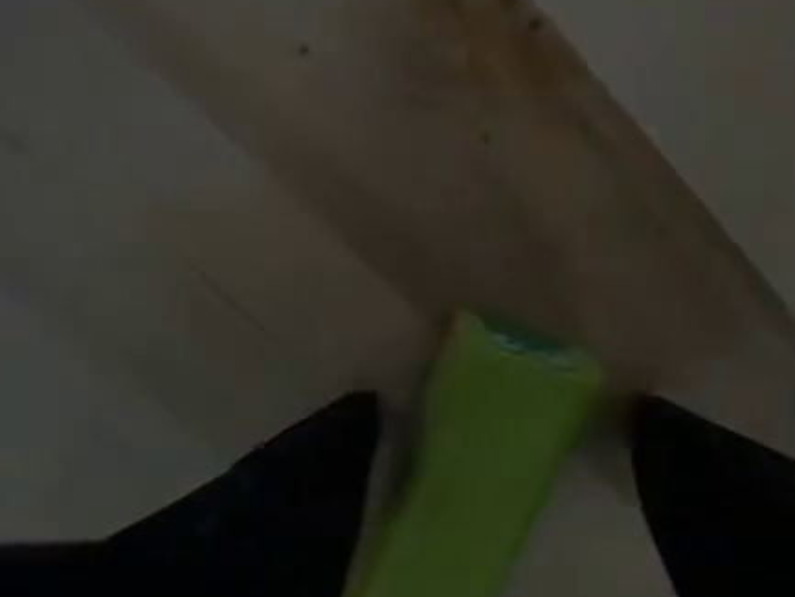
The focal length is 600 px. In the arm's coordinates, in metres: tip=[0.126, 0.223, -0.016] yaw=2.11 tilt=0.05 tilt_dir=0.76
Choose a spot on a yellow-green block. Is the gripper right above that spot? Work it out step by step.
Yellow-green block: pixel (487, 465)
Where the gripper would land: (503, 412)
Error right in the picture ≈ -0.005 m
Error up in the picture ≈ 0.005 m, ignoring height (the point only appears below the landing spot because of the viewpoint)
Picture right, in the arm's axes = (cos(yaw), sin(yaw)) = (cos(2.11), sin(2.11)) = (-0.513, 0.858)
Picture up, in the arm's axes = (-sin(yaw), cos(yaw)) = (-0.858, -0.513)
Move = error right × picture right + error up × picture up = -0.005 × (-0.513, 0.858) + 0.005 × (-0.858, -0.513) = (-0.002, -0.007) m
Target = tip + move = (0.126, 0.223) + (-0.002, -0.007) = (0.124, 0.216) m
Length of the move = √((-0.002)² + (-0.007)²) = 0.007 m
Lined up (within 0.02 m)? 0.007 < 0.02, so yes
